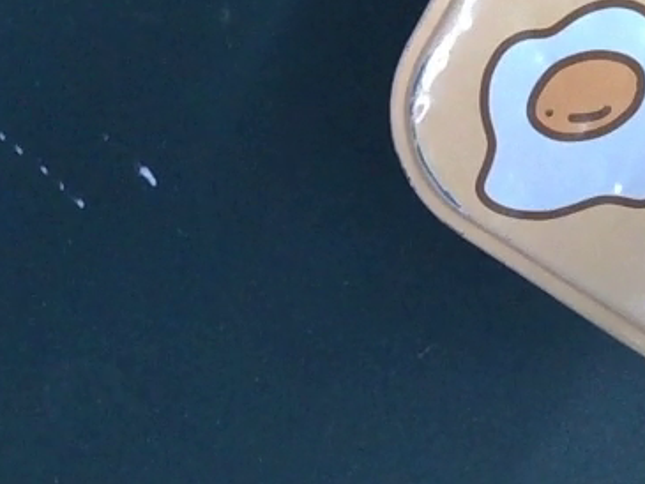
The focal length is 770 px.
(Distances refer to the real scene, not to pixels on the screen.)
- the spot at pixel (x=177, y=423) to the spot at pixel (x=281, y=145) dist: 0.08 m.
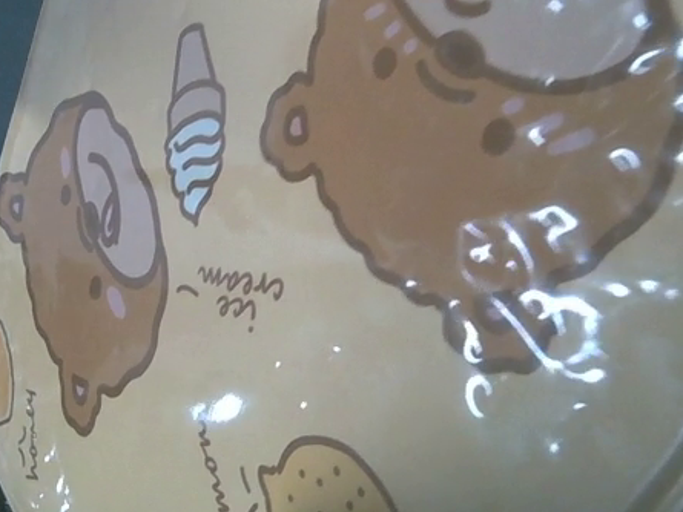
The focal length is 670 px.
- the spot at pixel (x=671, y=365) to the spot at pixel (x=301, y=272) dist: 0.06 m.
